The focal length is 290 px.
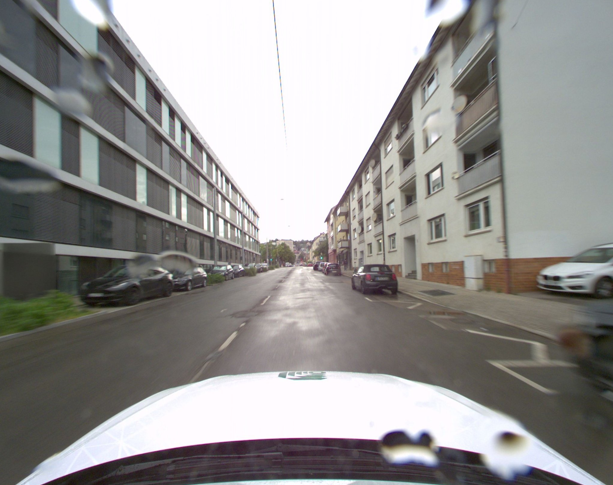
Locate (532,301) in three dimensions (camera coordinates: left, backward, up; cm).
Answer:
(-813, -1060, -211)

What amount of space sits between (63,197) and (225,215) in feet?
106

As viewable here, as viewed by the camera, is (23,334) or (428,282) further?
(428,282)

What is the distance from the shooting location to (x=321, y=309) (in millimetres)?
9116

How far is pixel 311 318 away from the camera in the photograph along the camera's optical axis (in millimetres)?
7695

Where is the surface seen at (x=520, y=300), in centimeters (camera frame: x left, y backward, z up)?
(-793, -1093, -216)

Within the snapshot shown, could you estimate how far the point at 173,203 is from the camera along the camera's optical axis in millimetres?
27438

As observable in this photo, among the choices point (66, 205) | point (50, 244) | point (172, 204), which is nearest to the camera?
point (50, 244)

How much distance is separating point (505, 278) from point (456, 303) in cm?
288

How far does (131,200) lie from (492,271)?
853 inches

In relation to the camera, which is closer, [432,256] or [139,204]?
[432,256]

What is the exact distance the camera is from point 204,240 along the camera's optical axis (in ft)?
119

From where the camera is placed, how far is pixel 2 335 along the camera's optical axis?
6.07 metres

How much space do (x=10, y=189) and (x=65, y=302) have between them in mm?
7463

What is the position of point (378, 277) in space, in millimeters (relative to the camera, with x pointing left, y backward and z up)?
(-3449, -14035, -1673)

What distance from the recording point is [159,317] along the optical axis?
8.37 metres

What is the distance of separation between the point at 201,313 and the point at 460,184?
12.8 meters

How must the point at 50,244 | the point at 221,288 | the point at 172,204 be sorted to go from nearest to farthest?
the point at 50,244, the point at 221,288, the point at 172,204

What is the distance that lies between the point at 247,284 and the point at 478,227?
49.3 ft

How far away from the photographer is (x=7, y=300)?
7.78m

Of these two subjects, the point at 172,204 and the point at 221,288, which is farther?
the point at 172,204

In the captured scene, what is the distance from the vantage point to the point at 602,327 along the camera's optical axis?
9.02 feet

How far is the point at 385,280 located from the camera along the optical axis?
1399 cm
